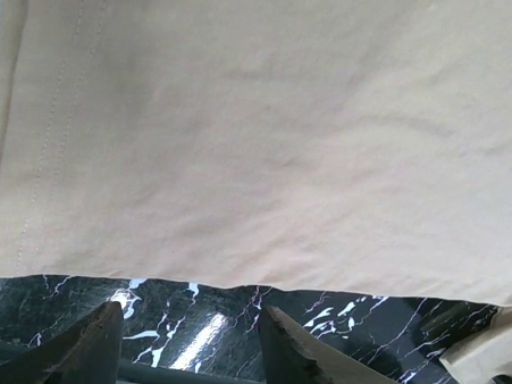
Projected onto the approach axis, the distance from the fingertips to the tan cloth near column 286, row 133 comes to 8.6 centimetres.
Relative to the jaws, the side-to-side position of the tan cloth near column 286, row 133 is 4.1 centimetres right.
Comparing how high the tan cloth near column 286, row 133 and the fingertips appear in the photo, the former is higher.
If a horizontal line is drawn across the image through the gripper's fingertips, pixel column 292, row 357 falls below it.
